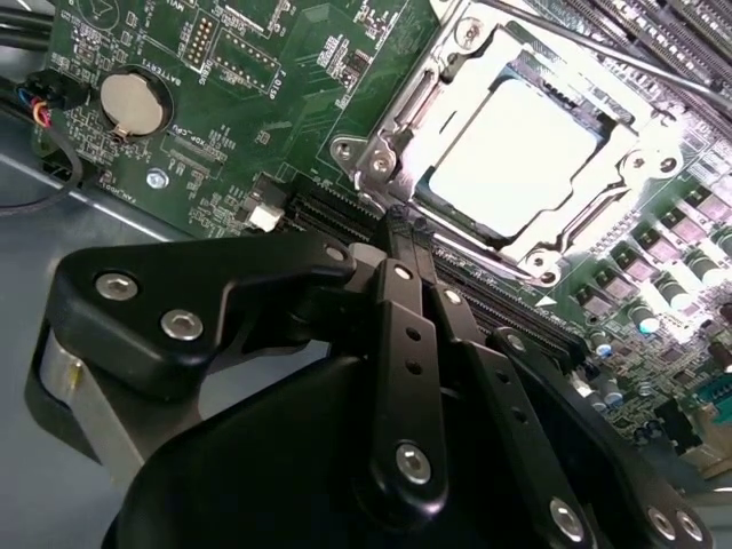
<question>Find a coin battery. Give the pixel, then the depth in cm.</question>
<answer>(x=132, y=101), 14.4 cm</answer>
<question>Do you see a thin metal lever rod anywhere?</question>
<answer>yes</answer>
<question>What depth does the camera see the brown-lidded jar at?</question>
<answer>I can't find the brown-lidded jar in this picture.</answer>
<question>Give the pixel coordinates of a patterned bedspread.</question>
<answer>No patterned bedspread in view, so I can't say.</answer>
